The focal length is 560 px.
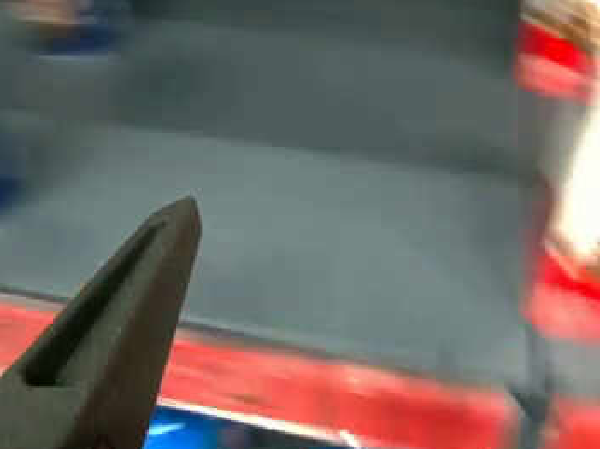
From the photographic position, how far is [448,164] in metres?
0.356

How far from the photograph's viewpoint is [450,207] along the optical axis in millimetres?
329

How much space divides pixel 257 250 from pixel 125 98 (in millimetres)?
184

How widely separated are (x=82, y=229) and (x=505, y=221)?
24.5 cm

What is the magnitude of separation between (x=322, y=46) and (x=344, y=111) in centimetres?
8.6

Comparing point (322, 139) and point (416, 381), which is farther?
point (322, 139)

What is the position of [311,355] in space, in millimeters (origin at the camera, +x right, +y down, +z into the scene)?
(6, 64, 273)

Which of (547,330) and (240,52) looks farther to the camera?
(240,52)

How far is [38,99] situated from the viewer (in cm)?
43.4

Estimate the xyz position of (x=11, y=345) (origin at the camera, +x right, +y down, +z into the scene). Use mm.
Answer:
(-149, 64, 313)

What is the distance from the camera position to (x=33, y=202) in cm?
36.0

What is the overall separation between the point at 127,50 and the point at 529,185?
0.332m

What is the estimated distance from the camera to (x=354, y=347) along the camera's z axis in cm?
27.2

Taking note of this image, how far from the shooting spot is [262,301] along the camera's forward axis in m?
0.296

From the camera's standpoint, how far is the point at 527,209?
32.3 cm

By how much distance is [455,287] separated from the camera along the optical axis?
0.949 ft

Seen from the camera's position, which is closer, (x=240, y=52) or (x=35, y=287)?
(x=35, y=287)

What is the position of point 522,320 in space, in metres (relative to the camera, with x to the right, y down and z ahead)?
(0.113, 0.049, 0.271)

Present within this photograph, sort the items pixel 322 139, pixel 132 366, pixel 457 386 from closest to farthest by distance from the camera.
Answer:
pixel 132 366
pixel 457 386
pixel 322 139

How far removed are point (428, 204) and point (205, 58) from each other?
22.9 cm

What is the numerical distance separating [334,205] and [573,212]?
156 millimetres

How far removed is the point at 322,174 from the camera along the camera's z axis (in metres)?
0.358

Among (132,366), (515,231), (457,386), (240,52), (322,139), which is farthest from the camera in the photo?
(240,52)
